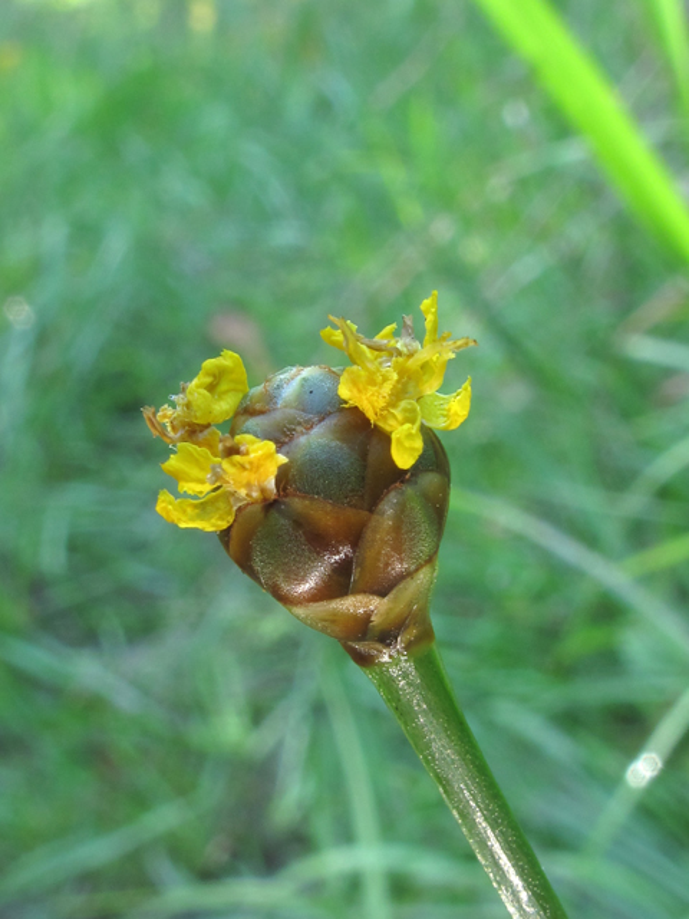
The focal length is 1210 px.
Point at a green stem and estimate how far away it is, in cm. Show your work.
Pixel: (465, 780)
Edges: (396, 656), (543, 918)
Span in pixels = √((543 − 396)² + (918 − 656)²) = 300 px
Physical span ≈ 1.5 cm
Distance = focal length × physical span / span in pixels = 1210 × 1.5 / 300 = 6.0 cm
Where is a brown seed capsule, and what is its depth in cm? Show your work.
Pixel: (340, 519)
Edges: (283, 372), (395, 651)
Span in pixels = √((395 − 283)² + (651 − 372)²) = 301 px
Physical span ≈ 1.5 cm
Distance = focal length × physical span / span in pixels = 1210 × 1.5 / 301 = 6.0 cm
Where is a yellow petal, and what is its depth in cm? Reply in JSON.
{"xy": [197, 511], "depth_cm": 6.1}
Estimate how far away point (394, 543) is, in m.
0.059
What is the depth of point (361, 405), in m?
0.061
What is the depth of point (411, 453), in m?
0.059
